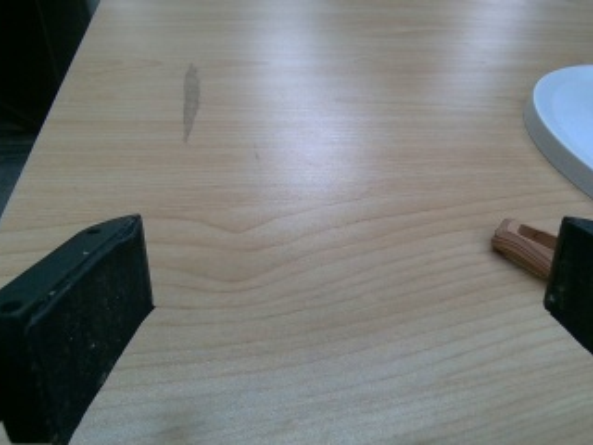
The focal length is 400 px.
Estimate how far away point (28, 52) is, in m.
1.077
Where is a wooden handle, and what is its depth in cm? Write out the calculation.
Location: (523, 243)
Edges: (517, 264), (532, 228)
Size in the image = √((532 - 517)² + (264 - 228)²) = 39 px
True size ≈ 1.6 cm
Depth = focal length · true size / size in the image = 400 · 1.6 / 39 = 16.4 cm
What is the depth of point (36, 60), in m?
1.091
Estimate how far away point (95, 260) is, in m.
0.072
